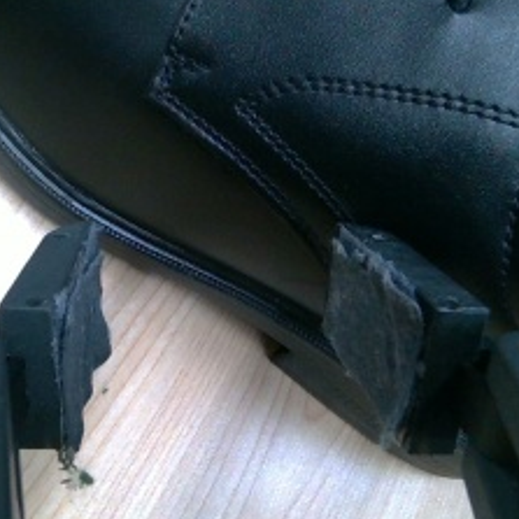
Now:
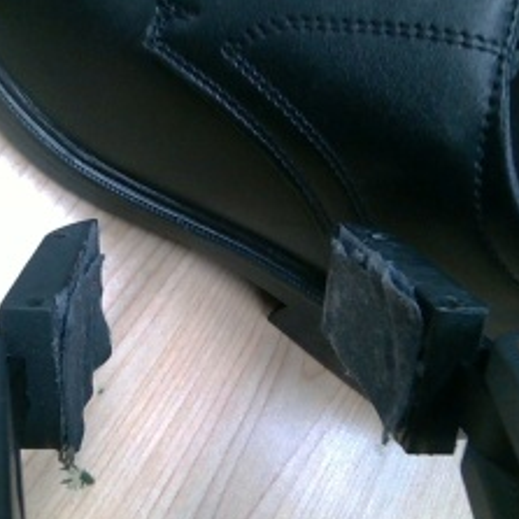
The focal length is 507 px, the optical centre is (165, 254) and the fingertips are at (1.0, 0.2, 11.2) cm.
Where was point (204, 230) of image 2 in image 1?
[208, 277]
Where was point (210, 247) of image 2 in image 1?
[211, 291]
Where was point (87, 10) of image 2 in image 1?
[86, 53]
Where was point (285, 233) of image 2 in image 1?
[294, 288]
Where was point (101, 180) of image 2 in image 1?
[99, 223]
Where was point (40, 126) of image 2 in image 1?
[35, 166]
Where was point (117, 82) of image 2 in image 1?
[118, 127]
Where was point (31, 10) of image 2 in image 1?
[26, 48]
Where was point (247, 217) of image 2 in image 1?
[253, 268]
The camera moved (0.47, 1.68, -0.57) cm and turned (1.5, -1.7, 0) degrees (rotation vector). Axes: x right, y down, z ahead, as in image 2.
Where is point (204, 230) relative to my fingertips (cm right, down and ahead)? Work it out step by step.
Same point in image 1: (208, 277)
Lens distortion: small
With the camera's turn undone = (208, 277) rotated by (-1.5, 1.7, 0) degrees = (223, 290)
Parallax in y = 290 - 230 = 60 px
Pixels from centre = 290 - 254 = 36 px
Depth = (focal length · move down - pixels from centre · move ahead) / parallax = (507 · 1.68 - 36 · (-0.57)) / 60 = (851.76 - (-20.52)) / 60 = 872.28 / 60 = 14.5 cm
Right of the camera = (x - centre x) · depth / focal length = (204 - 165) · 14.5 / 507 = 1.1 cm
Down from the camera = (y - centre y) · depth / focal length = (230 - 254) · 14.5 / 507 = -0.7 cm
Offset = (right, down, depth) - fingertips = (1.1, -0.7, 14.5) - (1.0, 0.2, 11.2) = (0.1, -0.9, 3.3) cm
Would closing now pinch that exact spot? no
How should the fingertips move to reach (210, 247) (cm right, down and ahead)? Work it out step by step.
Same point in image 1: (211, 291)
Lens distortion: small
With the camera's turn undone = (211, 291) rotated by (-1.5, 1.7, 0) degrees = (226, 305)
Parallax in y = 305 - 247 = 58 px
Pixels from centre = 305 - 254 = 51 px
Depth = (focal length · move down - pixels from centre · move ahead) / parallax = (507 · 1.68 - 51 · (-0.57)) / 58 = (851.76 - (-29.07)) / 58 = 880.83 / 58 = 15.2 cm
Right of the camera = (x - centre x) · depth / focal length = (210 - 165) · 15.2 / 507 = 1.3 cm
Down from the camera = (y - centre y) · depth / focal length = (247 - 254) · 15.2 / 507 = -0.2 cm
Offset = (right, down, depth) - fingertips = (1.3, -0.2, 15.2) - (1.0, 0.2, 11.2) = (0.3, -0.4, 4.0) cm
Would closing now pinch that exact spot? no
